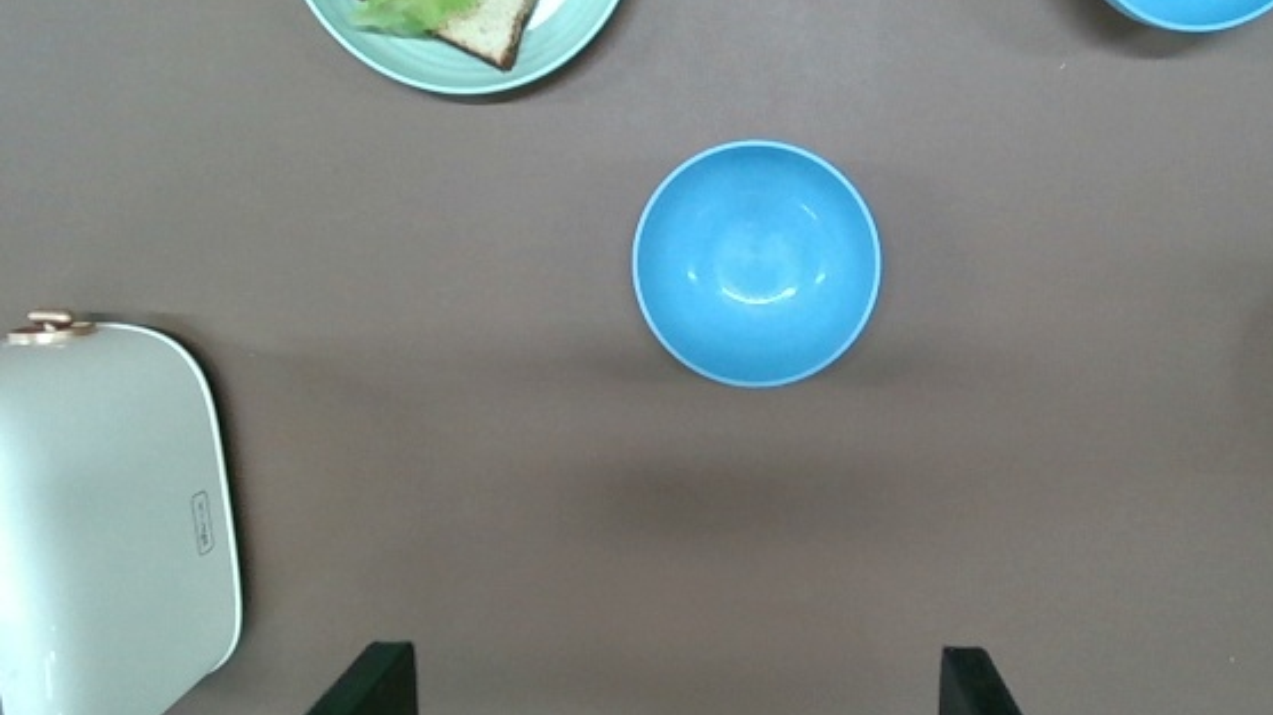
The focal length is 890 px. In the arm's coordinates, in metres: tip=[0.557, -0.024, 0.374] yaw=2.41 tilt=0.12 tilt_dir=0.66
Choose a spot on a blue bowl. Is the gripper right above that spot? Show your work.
Blue bowl: at (755, 266)
Going straight down, the gripper lands at: (733, 309)
Offset right in the picture ≈ 0.013 m
Offset up in the picture ≈ 0.025 m
Picture right, in the arm's axes = (cos(yaw), sin(yaw)) = (cos(2.41), sin(2.41)) = (-0.744, 0.668)
Picture up, in the arm's axes = (-sin(yaw), cos(yaw)) = (-0.668, -0.744)
Move = offset right * picture right + offset up * picture up = 0.013 * (-0.744, 0.668) + 0.025 * (-0.668, -0.744) = (-0.026, -0.010) m
Target = tip + move = (0.557, -0.024) + (-0.026, -0.010) = (0.531, -0.034) m
Distance to move = sqrt((-0.026)^2 + (-0.010)^2) = 0.028 m
Lined up (within 0.02 m)? 0.028 >= 0.02, so no
